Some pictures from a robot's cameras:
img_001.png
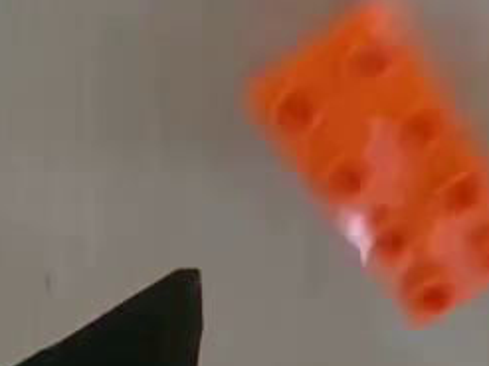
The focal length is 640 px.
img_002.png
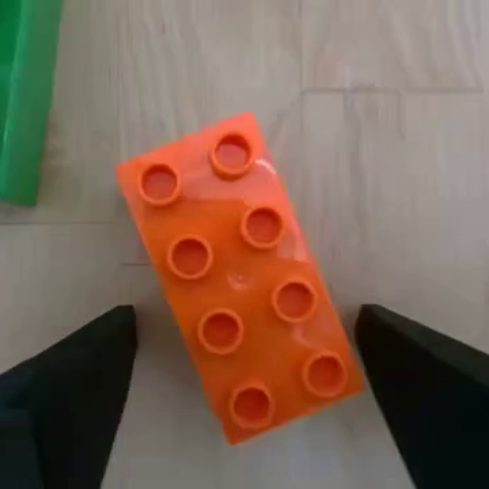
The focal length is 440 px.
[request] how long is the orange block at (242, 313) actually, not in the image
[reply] 6 cm
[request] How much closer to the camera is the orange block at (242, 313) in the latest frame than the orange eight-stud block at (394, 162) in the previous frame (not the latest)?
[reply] 4 cm
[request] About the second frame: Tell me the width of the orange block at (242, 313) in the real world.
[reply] 3 cm
